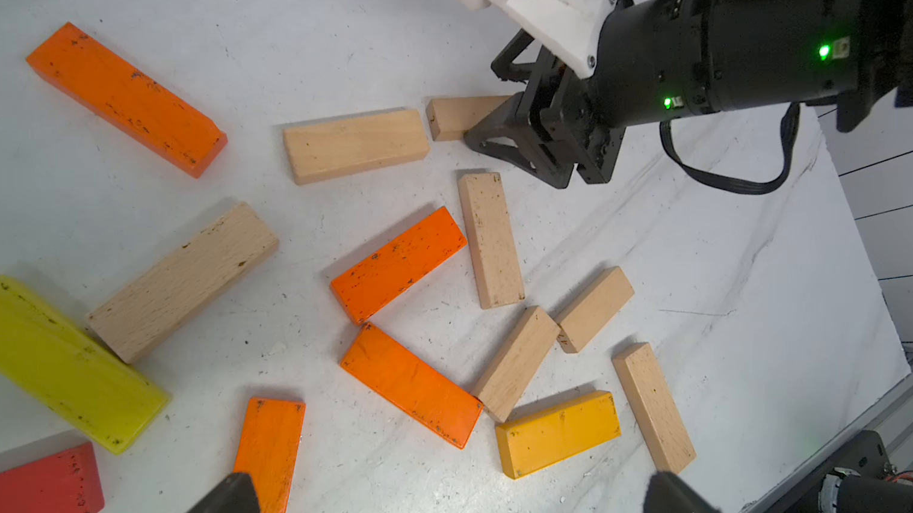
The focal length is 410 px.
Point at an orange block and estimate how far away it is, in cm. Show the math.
Location: (70, 59)
Endpoints: (111, 123), (144, 74)
Apparent span = sqrt((144 - 111)**2 + (123 - 74)**2) = 59 px
Physical span ~ 3.0 cm
Depth = focal length * physical span / apparent span = 410 * 3.0 / 59 = 20.8 cm
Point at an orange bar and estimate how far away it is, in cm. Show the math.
Location: (395, 267)
Endpoints: (342, 305), (457, 226)
Apparent span = sqrt((457 - 342)**2 + (305 - 226)**2) = 140 px
Physical span ~ 8.9 cm
Depth = focal length * physical span / apparent span = 410 * 8.9 / 140 = 26.1 cm
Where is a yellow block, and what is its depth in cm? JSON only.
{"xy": [6, 323], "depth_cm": 17.9}
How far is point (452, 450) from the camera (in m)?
0.257
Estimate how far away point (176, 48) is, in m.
0.240
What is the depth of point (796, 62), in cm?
16.0
